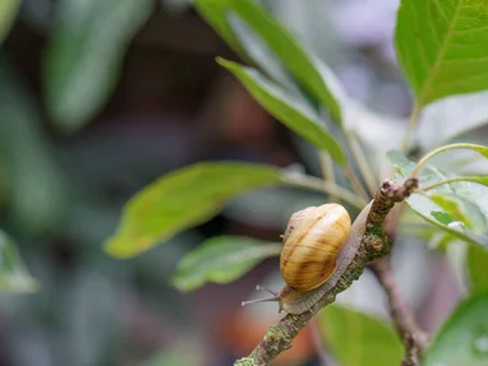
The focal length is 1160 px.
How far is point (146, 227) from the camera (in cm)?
48.6
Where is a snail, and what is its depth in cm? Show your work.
Location: (316, 254)
Endpoints: (280, 310), (371, 202)
Apparent span = sqrt((371 - 280)^2 + (310 - 202)^2) = 141 px
Physical span: about 4.1 cm
Depth = focal length * physical span / apparent span = 1160 * 4.1 / 141 = 33.7 cm
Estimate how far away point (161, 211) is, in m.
0.479
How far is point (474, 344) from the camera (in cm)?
26.5
